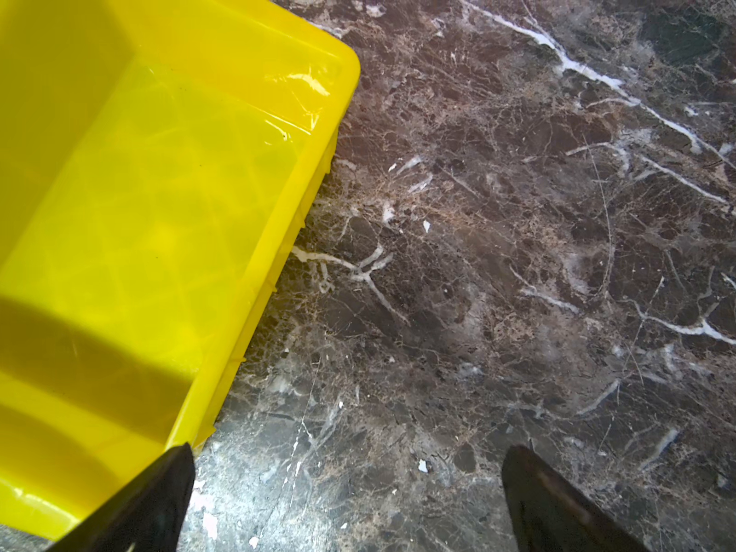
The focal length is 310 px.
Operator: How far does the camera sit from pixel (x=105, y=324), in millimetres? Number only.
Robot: 181
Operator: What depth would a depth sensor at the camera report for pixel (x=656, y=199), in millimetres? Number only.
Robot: 269
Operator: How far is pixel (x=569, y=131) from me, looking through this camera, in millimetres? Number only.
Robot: 267
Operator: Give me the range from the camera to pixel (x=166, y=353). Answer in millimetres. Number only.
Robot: 186
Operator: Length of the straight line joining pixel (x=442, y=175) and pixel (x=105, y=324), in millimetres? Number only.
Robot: 250
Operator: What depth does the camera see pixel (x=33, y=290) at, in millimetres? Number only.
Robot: 175
